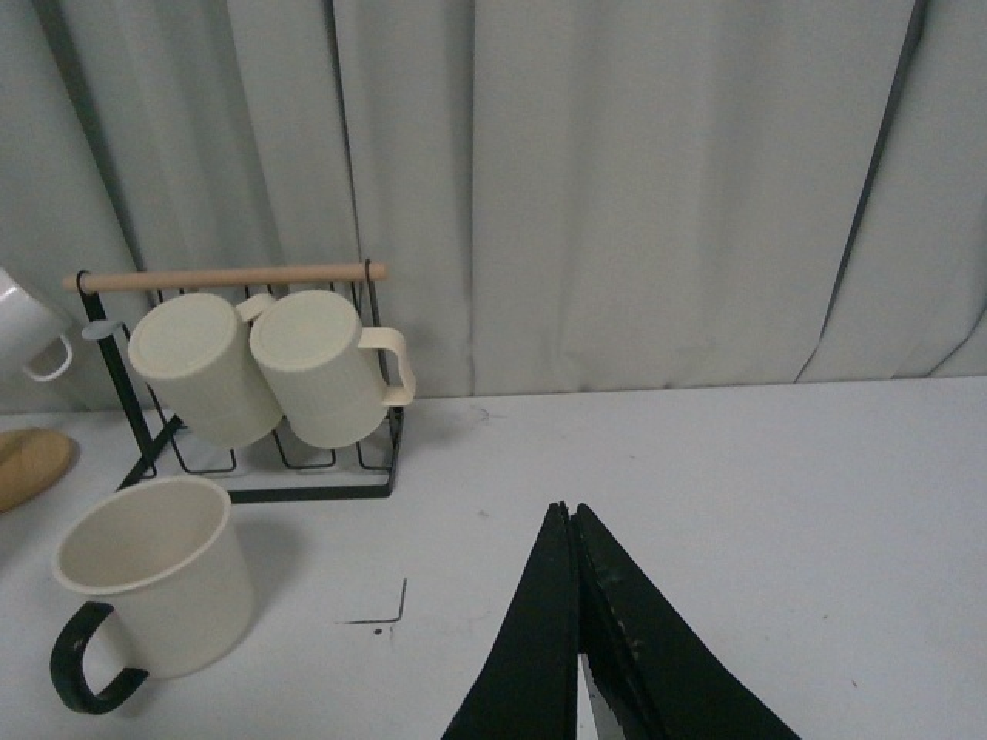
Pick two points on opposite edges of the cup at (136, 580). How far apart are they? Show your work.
Actual size ≈ 11.3 cm
Edge pixels: (100, 504), (181, 674)
Size in the image = √((181 - 100)² + (674 - 504)²) = 188 px
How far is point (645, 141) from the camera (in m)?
0.49
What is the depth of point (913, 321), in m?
0.59
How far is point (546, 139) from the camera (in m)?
0.48
